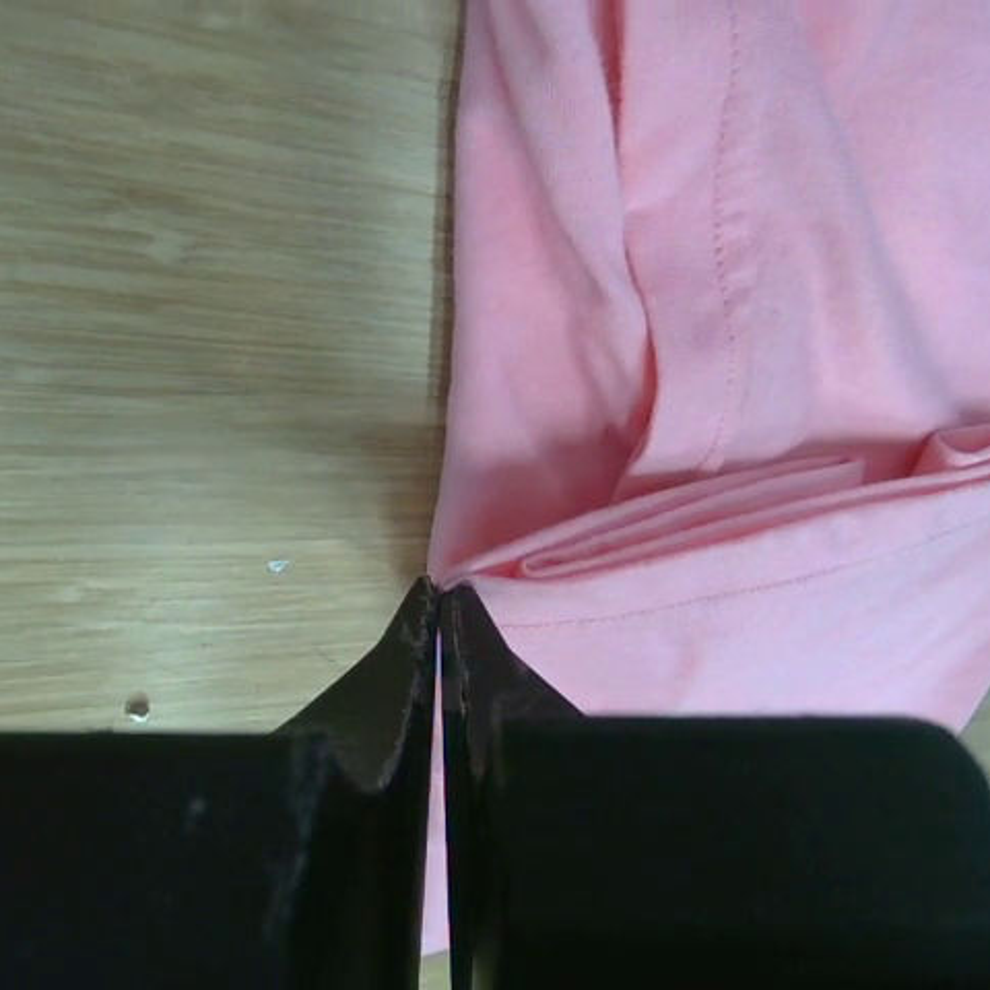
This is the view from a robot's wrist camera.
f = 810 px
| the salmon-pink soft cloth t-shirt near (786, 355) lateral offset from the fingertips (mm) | 71 right |
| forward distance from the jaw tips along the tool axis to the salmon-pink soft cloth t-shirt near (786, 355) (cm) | 5 |
